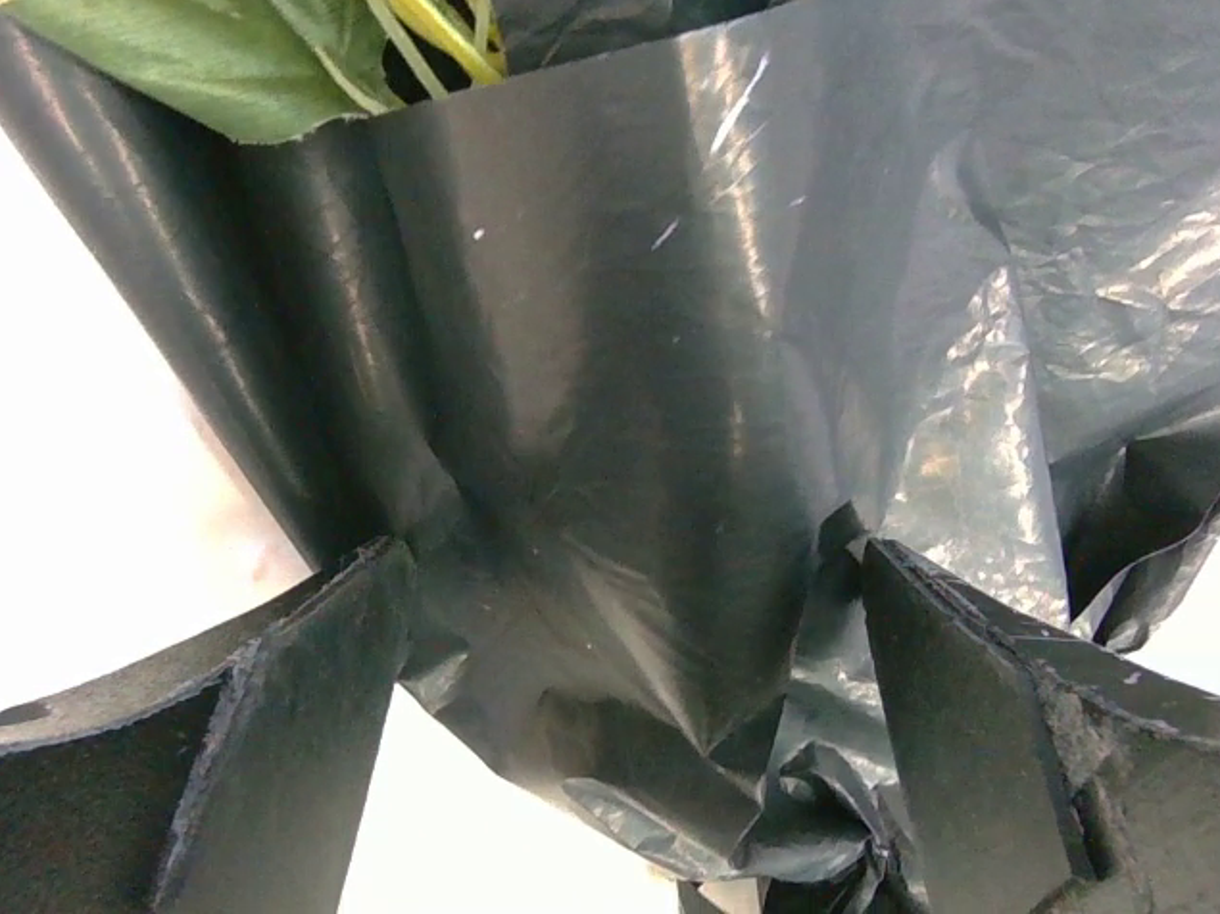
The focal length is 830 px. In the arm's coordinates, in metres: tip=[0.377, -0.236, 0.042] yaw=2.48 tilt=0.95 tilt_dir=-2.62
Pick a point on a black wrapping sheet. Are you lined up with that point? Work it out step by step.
Black wrapping sheet: pixel (927, 260)
Going straight down, the gripper lands at: (632, 560)
Offset right in the picture ~ 0.031 m
Offset up in the picture ~ 0.050 m
Picture right, in the arm's axes = (cos(yaw), sin(yaw)) = (cos(2.48), sin(2.48)) = (-0.789, 0.614)
Picture up, in the arm's axes = (-sin(yaw), cos(yaw)) = (-0.614, -0.789)
Move = offset right * picture right + offset up * picture up = 0.031 * (-0.789, 0.614) + 0.050 * (-0.614, -0.789) = (-0.055, -0.020) m
New position = tip + move = (0.377, -0.236) + (-0.055, -0.020) = (0.322, -0.256) m
Length of the move = sqrt((-0.055)**2 + (-0.020)**2) = 0.059 m
Lined up (within 0.02 m)? 0.059 >= 0.02, so no
